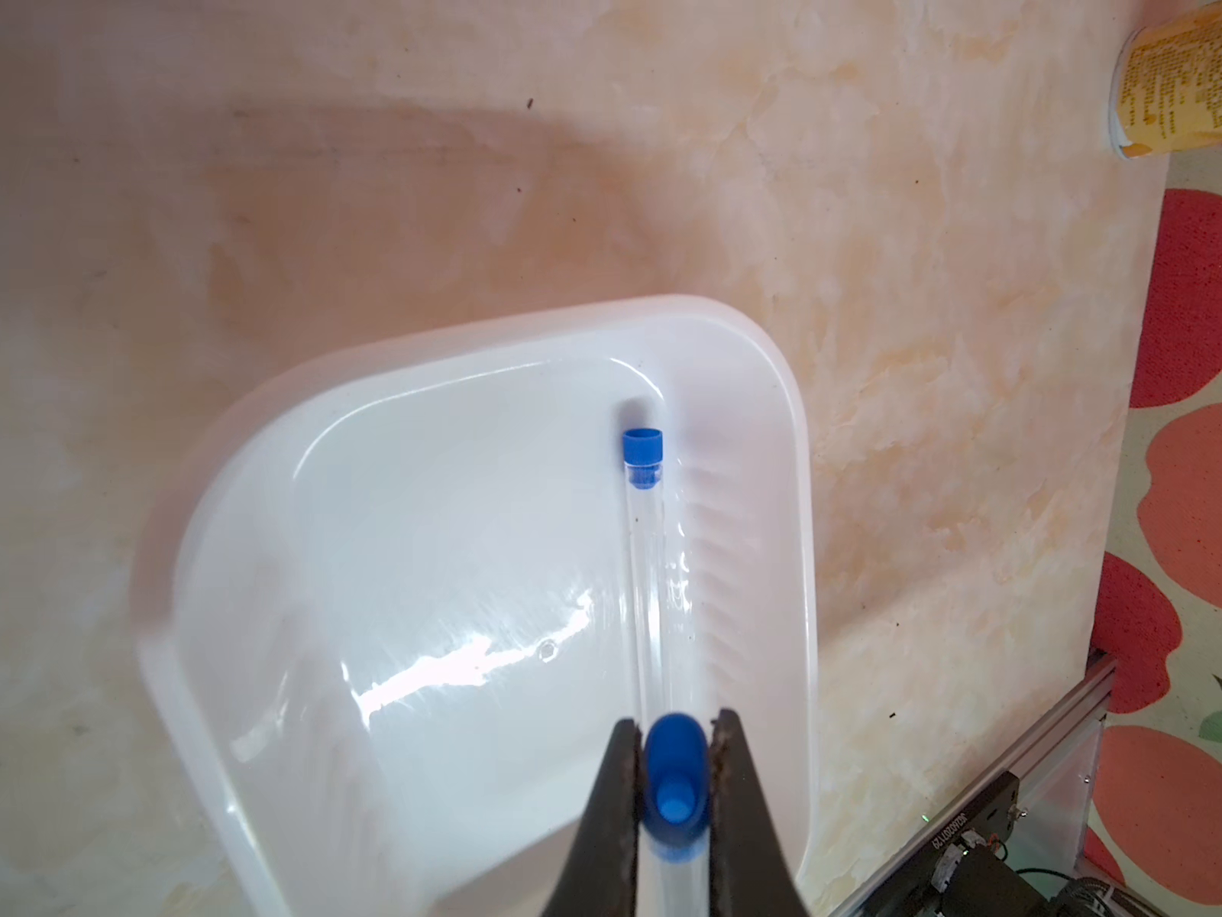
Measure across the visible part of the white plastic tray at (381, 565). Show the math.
True size ~ 16.6 cm
Opposite edges: (143, 670), (812, 572)
Size in pixels = sqrt((812 - 143)**2 + (670 - 572)**2) = 676 px
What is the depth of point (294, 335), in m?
0.14
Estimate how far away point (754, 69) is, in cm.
20.2
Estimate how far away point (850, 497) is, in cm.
28.4
